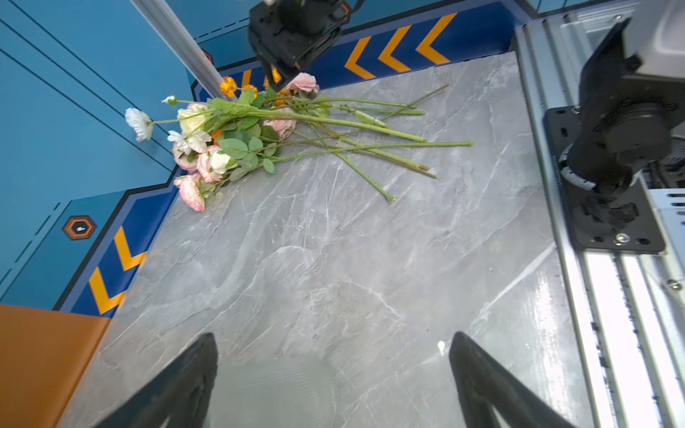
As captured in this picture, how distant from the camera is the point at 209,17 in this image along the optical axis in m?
0.56

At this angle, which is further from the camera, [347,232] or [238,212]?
[238,212]

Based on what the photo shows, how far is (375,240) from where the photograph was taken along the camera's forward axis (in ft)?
1.17

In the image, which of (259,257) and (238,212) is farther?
(238,212)

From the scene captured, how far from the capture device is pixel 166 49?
1.964ft

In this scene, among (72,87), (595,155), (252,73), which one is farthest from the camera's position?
(252,73)

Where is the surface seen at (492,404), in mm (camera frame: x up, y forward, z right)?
(-56, 74, 49)

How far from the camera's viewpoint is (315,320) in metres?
0.33

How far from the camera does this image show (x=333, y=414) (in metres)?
0.28

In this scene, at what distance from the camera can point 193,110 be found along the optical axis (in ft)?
1.70

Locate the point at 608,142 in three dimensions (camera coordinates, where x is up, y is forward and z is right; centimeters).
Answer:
(5.7, 22.0, 25.1)

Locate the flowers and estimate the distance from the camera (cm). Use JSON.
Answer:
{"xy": [237, 141], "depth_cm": 47.6}

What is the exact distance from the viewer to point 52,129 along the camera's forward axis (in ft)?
1.38

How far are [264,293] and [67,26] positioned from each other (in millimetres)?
579

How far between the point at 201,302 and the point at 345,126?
0.41 m

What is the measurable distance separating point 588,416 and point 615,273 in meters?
0.14

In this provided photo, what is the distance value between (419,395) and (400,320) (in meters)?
0.07

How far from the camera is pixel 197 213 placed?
0.53 metres
